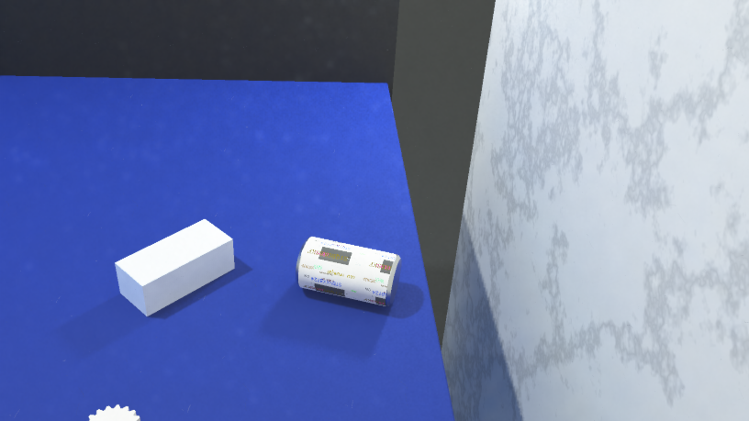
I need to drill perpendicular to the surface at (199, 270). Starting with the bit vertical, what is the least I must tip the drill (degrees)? 90°
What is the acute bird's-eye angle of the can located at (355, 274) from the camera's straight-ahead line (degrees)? 78°
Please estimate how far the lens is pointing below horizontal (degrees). 36°
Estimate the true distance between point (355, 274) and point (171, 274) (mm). 222 mm
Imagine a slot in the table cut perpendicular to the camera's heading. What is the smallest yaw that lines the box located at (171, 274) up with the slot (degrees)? 47°
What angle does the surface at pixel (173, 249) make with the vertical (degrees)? 90°
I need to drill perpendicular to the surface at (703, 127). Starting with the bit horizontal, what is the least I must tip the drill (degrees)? 0°
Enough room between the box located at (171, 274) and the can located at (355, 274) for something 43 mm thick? yes
